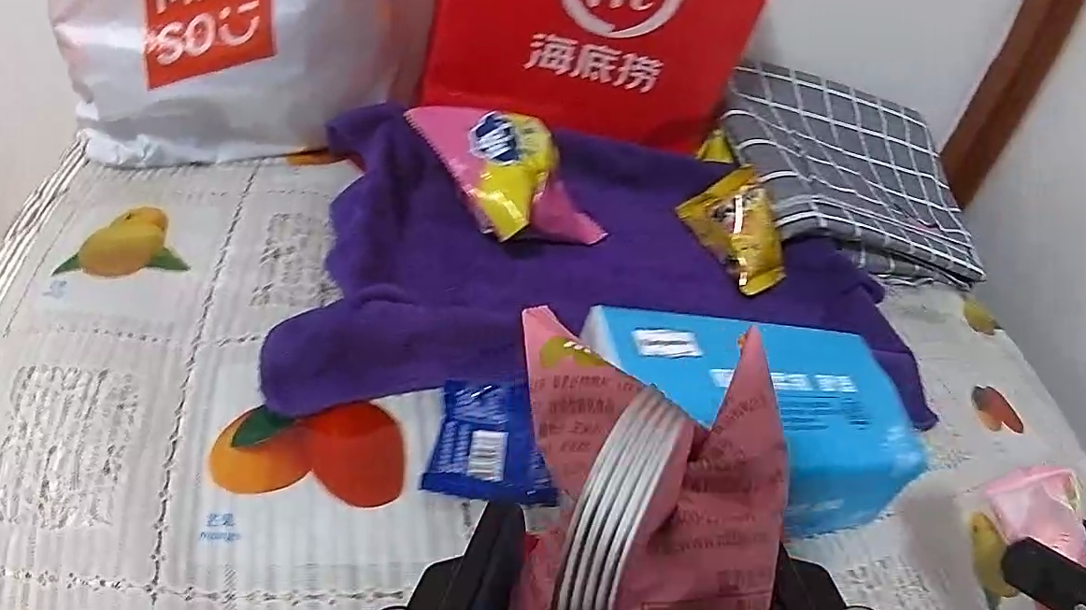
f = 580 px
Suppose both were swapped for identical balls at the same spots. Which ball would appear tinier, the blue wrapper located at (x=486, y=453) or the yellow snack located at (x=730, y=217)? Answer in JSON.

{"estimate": "the yellow snack"}

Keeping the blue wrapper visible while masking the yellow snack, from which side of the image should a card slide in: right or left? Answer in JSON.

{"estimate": "right"}

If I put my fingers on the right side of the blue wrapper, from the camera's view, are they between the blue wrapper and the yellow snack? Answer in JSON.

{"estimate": "yes"}

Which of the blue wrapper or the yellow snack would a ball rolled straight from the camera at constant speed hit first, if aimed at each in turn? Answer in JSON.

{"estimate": "the blue wrapper"}

